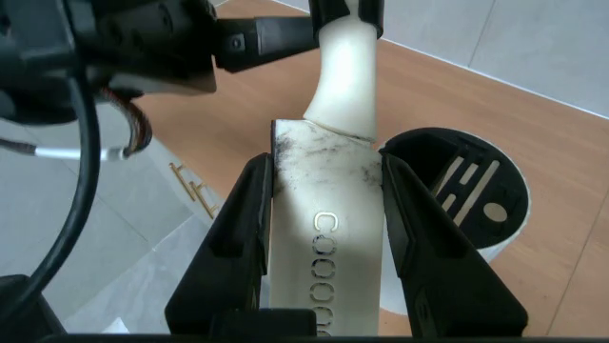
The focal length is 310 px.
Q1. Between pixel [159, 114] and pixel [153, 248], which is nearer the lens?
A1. Pixel [159, 114].

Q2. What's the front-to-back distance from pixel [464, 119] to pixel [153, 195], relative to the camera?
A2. 514 mm.

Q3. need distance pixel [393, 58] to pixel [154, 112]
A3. 616 mm.

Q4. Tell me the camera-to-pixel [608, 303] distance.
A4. 403 mm.

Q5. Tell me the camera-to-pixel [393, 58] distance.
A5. 804 mm.

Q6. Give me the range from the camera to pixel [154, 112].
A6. 749 mm.

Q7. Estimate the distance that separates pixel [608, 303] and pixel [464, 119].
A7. 378 mm.

